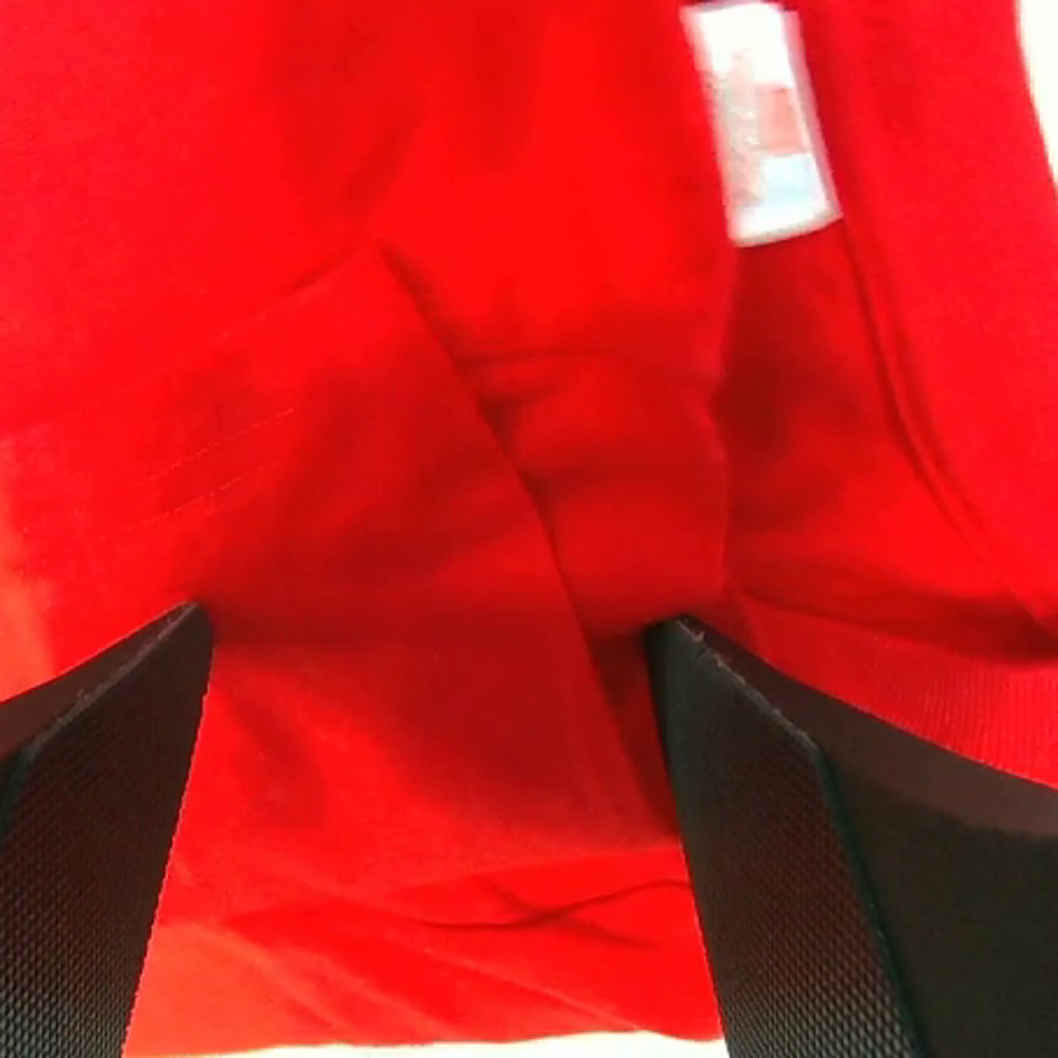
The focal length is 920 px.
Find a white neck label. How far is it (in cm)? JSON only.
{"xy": [760, 122], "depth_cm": 11.3}
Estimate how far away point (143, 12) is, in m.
0.12
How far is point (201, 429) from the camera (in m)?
0.14
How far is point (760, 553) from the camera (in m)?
0.13
